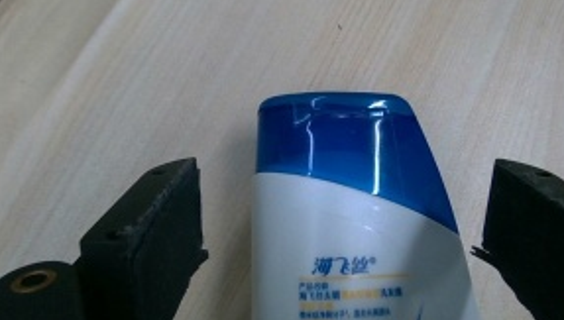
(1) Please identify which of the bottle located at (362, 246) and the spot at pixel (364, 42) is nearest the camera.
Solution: The closer one is the bottle located at (362, 246).
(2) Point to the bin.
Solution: I can't tell, because I don't see any bin.
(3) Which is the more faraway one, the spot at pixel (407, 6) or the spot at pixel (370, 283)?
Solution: That's the spot at pixel (407, 6).
